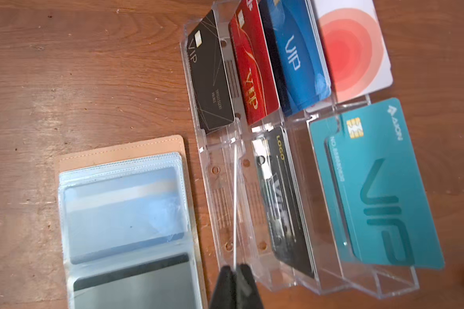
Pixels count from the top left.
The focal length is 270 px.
> If a robot asked for the item further left, in the camera's view, chose wrongly, which did it take, the blue VIP credit card @ (x=377, y=204) or the black VIP credit card @ (x=290, y=244)?
The blue VIP credit card
> After turning the image 90 degrees counterclockwise, is the blue VIP credit card @ (x=377, y=204) below or above the black VIP credit card @ (x=290, y=244)?
Above
